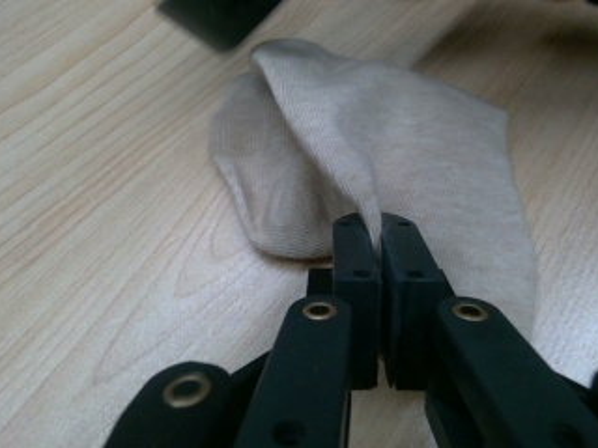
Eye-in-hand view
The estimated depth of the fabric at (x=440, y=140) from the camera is 4.8 inches.
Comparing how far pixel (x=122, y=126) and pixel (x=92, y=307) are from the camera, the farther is pixel (x=122, y=126).
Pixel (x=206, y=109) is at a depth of 6.3 inches.
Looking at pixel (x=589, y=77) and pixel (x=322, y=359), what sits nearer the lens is pixel (x=322, y=359).
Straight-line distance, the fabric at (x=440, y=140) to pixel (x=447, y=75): 1.9 inches.
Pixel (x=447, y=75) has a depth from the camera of 6.1 inches.
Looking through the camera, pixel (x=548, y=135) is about 5.4 inches away.
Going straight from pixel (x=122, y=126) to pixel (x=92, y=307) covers 2.8 inches.
